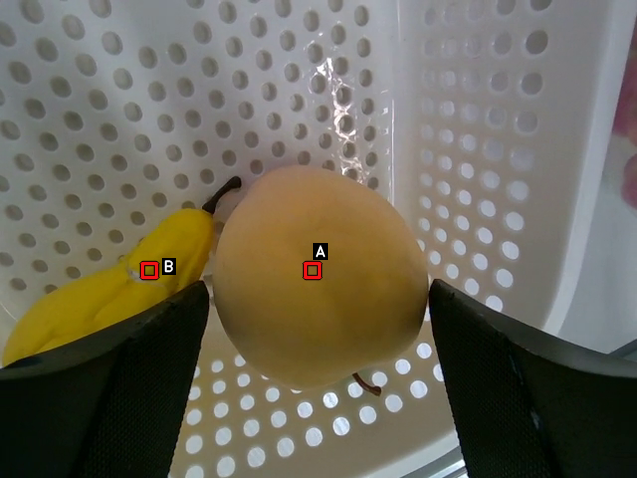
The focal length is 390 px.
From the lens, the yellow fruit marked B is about 13.9cm away.
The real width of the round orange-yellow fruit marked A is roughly 7.0cm.
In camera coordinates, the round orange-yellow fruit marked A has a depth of 11.9cm.
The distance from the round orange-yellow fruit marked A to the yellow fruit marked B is 6.2cm.
